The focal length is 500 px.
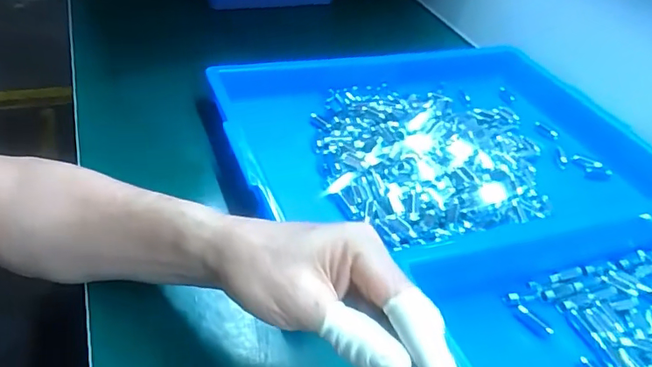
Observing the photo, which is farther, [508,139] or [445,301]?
[508,139]

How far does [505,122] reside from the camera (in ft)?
2.015

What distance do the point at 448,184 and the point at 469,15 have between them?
411mm

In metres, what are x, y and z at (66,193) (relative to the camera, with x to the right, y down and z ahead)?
(-0.178, 0.007, 0.325)

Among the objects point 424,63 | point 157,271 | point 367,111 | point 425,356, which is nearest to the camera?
point 425,356

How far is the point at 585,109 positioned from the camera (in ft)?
2.064

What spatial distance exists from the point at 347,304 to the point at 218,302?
0.140 m

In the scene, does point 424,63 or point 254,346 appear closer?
point 254,346

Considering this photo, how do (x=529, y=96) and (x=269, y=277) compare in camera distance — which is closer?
(x=269, y=277)

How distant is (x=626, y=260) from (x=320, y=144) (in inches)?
11.24

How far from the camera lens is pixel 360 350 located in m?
0.249

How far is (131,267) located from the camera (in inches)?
12.60

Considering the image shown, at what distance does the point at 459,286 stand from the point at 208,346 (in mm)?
206

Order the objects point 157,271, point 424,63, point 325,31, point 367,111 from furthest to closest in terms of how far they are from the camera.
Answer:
point 325,31 → point 424,63 → point 367,111 → point 157,271

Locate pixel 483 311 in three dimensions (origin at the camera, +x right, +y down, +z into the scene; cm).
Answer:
(12.1, 9.9, 42.4)

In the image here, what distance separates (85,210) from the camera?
0.320 m

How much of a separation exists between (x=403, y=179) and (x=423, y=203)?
0.032 metres

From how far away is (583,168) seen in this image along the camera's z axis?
22.73 inches

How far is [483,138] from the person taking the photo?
56.3 cm

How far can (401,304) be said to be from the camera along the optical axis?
0.829ft

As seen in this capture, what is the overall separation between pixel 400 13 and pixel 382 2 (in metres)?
0.035

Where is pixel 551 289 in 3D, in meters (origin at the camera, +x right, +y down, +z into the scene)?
(0.178, 0.084, 0.440)

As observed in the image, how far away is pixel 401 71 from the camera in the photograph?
0.631m
